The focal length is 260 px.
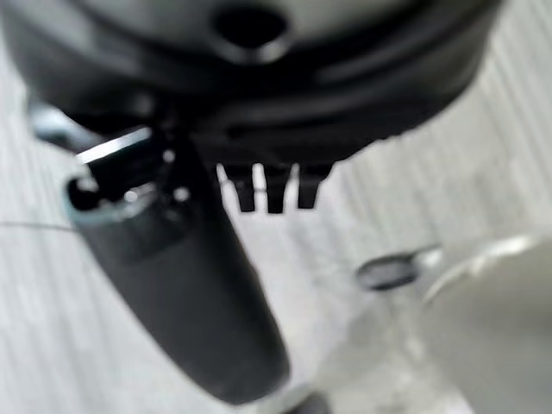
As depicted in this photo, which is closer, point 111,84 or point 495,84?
point 111,84

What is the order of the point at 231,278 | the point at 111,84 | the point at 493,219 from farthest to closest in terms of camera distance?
the point at 493,219
the point at 231,278
the point at 111,84

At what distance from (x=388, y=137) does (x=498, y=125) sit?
0.740 meters

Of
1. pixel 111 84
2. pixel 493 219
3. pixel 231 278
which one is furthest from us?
pixel 493 219

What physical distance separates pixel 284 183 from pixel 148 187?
0.103 metres

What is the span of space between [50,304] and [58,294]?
1.41 inches

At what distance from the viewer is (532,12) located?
60.4 cm

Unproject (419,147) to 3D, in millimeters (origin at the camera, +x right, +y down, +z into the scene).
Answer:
(332, -157, 601)

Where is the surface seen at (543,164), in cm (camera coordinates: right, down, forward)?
(60.6, -11.7, 58.0)

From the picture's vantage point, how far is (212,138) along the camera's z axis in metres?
0.062

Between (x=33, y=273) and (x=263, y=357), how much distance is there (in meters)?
0.869

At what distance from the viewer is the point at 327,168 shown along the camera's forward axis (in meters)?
0.111

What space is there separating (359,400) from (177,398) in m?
0.423

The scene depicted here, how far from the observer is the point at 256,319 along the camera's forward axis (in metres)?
0.079

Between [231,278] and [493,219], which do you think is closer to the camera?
[231,278]

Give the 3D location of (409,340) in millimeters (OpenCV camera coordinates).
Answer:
(298, 276, 579)

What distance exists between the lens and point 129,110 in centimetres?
5.3

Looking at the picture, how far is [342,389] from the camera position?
23.97 inches

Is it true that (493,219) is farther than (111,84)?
Yes

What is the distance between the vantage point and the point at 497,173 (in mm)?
589

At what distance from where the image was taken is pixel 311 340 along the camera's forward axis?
623 mm

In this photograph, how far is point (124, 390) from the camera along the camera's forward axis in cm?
63.2

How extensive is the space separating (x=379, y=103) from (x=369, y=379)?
0.697m
